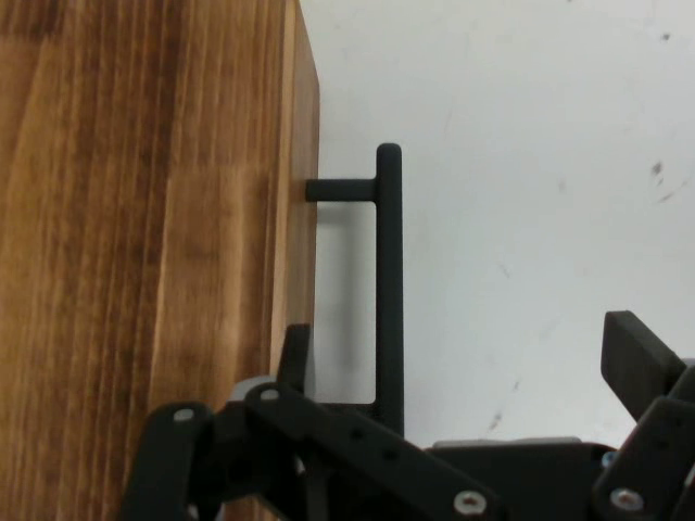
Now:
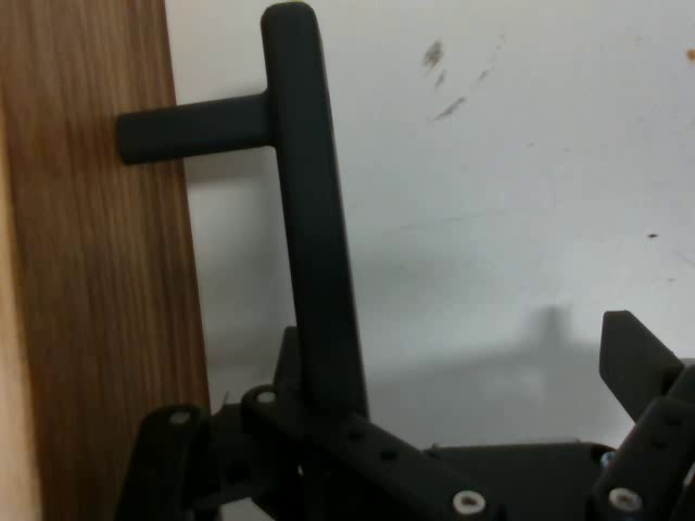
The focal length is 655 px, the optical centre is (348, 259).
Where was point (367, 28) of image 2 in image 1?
[622, 154]
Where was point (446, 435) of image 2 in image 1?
hidden
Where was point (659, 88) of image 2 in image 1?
out of view
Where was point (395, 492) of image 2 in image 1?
on the gripper
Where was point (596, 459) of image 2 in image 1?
on the gripper
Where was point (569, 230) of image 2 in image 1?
out of view
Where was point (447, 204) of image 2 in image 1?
[664, 251]
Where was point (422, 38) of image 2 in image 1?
[653, 163]
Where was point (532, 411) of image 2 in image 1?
out of view
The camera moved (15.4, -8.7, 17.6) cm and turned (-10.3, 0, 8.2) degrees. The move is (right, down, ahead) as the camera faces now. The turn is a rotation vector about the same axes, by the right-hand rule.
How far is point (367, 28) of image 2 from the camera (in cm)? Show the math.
Match in image 1: (622, 154)
Lens distortion: small
With the camera's turn undone = (622, 154) rotated by (10.3, 0, -8.2) degrees = (609, -12)
Shift in x = 609 - 367 = 242 px
Pixels from centre = 609 - 348 = 261 px
Depth = (focal length × move right - pixels from centre × move ahead) / shift = (655 × 15.4 - 261 × 17.6) / 242 = (10087 - 4593.6) / 242 = 5493.4 / 242 = 22.7 cm
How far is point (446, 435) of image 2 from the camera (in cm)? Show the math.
Match in image 1: hidden, so can't triangulate
Depth ≈ 22.1 cm
